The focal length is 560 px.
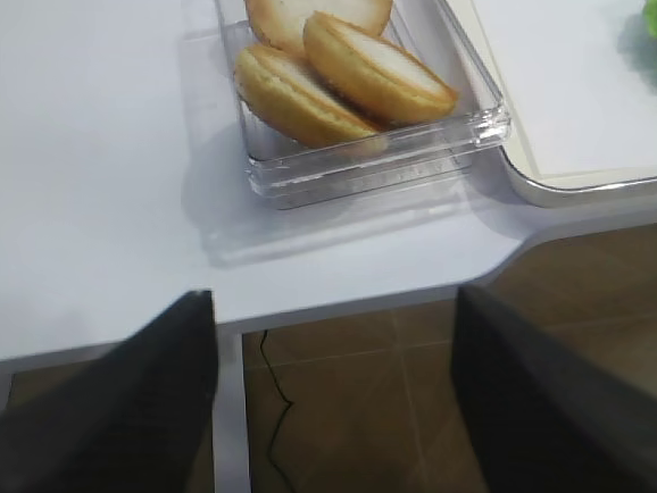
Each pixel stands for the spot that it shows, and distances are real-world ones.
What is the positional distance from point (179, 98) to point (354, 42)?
0.465 feet

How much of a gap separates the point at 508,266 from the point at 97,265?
22.4 cm

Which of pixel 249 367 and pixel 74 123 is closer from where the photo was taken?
pixel 74 123

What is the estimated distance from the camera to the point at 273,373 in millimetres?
1192

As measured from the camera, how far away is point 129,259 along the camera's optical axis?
30.9 centimetres

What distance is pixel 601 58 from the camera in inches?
14.23

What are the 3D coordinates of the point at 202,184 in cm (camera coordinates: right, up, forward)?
(-7.5, 3.7, 33.2)

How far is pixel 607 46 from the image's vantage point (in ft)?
1.205

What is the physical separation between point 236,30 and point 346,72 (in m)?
0.162

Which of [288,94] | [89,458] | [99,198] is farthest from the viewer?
[99,198]

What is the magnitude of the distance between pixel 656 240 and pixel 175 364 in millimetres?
1389

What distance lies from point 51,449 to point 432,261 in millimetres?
248

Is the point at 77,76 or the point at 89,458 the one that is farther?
the point at 77,76

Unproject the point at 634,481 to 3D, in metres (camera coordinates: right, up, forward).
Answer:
(0.029, -0.022, 0.054)

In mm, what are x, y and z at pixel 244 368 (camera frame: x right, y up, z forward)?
(-178, -259, 1201)

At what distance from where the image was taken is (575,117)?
337 mm

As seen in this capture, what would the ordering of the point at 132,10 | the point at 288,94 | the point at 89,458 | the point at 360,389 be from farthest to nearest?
the point at 360,389, the point at 132,10, the point at 288,94, the point at 89,458

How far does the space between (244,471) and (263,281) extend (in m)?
0.878

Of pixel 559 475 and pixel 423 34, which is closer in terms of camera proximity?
pixel 559 475

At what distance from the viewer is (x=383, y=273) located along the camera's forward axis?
0.963 ft

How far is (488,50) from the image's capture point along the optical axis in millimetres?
374

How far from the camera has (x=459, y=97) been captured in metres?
0.352

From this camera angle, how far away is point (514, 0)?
1.305 feet
